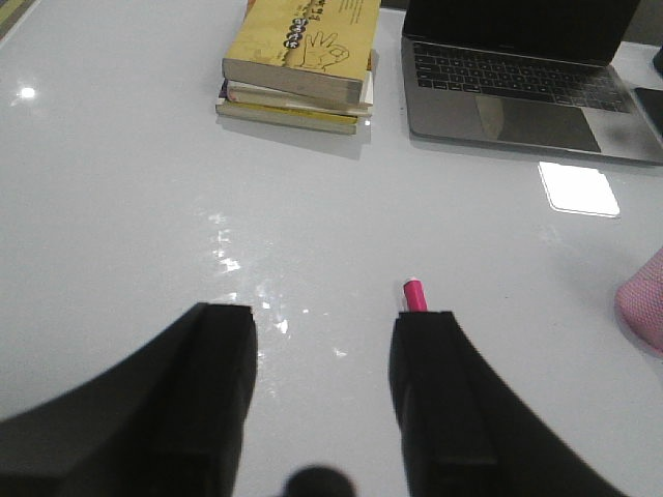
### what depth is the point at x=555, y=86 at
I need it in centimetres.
Close to 66 centimetres.

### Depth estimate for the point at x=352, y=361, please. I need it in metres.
0.39 metres or so.

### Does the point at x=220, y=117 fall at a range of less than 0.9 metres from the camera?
yep

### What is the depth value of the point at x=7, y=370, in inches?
The point at x=7, y=370 sits about 14 inches away.

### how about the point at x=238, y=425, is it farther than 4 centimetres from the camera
yep

